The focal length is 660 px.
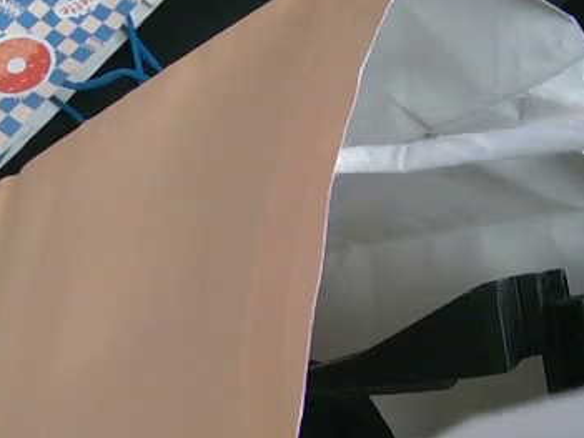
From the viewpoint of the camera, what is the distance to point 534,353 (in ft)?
0.500

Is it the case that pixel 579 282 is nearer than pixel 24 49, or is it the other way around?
pixel 579 282

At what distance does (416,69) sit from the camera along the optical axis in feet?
0.564

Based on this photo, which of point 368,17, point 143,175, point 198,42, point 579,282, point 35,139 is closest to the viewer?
point 368,17

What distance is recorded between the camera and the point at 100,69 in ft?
1.539

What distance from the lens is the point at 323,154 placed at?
0.395 feet

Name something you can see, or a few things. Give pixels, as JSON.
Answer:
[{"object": "bag", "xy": [128, 332]}]

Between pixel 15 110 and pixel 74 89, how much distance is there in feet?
0.130

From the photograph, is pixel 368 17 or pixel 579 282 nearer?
pixel 368 17

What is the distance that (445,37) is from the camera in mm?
164

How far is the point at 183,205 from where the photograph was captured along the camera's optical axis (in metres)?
0.158

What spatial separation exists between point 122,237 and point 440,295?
4.12 inches

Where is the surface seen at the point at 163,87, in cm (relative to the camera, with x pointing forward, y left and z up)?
(18.8, 3.6, 3.7)

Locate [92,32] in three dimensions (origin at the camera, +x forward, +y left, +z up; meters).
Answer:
(0.451, 0.135, 0.125)

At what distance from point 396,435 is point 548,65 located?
11.6cm

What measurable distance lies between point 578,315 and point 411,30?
0.077 meters

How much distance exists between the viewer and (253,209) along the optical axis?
136 millimetres

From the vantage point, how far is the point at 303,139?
130 millimetres
